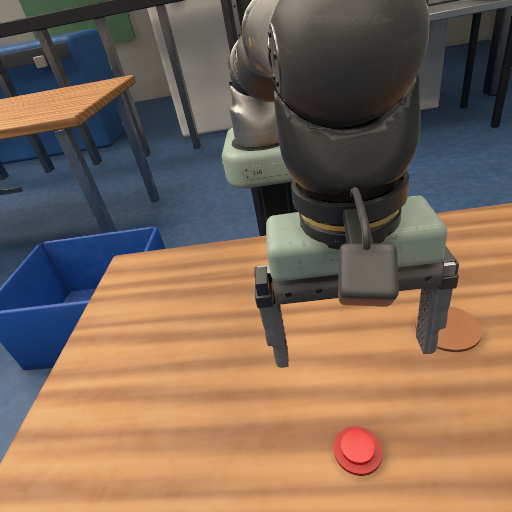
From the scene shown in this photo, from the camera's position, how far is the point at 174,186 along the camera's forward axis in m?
3.020

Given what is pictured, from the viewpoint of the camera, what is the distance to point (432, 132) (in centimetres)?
304.0

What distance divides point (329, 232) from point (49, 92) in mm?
2778

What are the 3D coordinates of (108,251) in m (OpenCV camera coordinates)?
(-0.732, -0.022, 1.874)

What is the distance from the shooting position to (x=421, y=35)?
16.5 cm

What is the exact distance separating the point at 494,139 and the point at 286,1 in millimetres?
3183

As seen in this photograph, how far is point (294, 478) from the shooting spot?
390mm

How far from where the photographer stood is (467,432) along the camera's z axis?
398 mm

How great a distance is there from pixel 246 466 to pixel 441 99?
4.115m

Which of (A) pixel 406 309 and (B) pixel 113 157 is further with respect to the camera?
(B) pixel 113 157

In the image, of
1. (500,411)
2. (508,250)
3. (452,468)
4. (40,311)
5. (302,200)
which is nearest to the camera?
(302,200)

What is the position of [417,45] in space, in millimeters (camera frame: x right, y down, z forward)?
(70, -92, 165)

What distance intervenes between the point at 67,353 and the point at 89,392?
0.102m

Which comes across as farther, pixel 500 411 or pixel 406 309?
pixel 406 309

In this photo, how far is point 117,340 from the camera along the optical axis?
0.598 metres

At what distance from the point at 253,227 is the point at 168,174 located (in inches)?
51.76

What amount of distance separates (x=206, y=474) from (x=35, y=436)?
239 mm

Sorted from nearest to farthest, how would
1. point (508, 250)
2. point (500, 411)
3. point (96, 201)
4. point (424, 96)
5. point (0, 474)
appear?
point (500, 411), point (0, 474), point (508, 250), point (96, 201), point (424, 96)

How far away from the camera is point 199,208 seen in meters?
2.632

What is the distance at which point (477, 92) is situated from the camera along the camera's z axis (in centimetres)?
365.6

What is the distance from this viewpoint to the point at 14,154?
4258 millimetres

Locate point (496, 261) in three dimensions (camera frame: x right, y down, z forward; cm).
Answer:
(38.3, 0.9, 60.1)

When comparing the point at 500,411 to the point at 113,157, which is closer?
the point at 500,411
